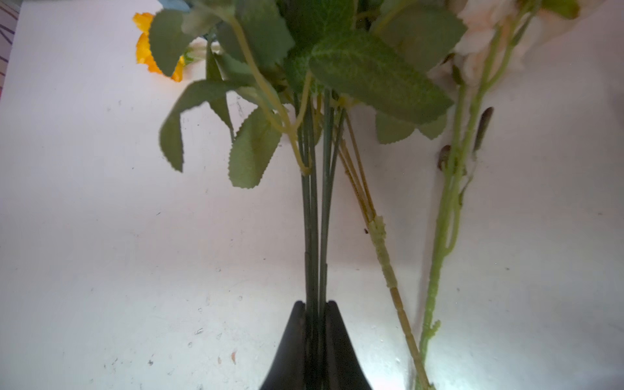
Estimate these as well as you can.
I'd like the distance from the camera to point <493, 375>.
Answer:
0.145 meters
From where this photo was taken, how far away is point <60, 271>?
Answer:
0.210 meters
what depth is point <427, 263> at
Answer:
0.161 meters
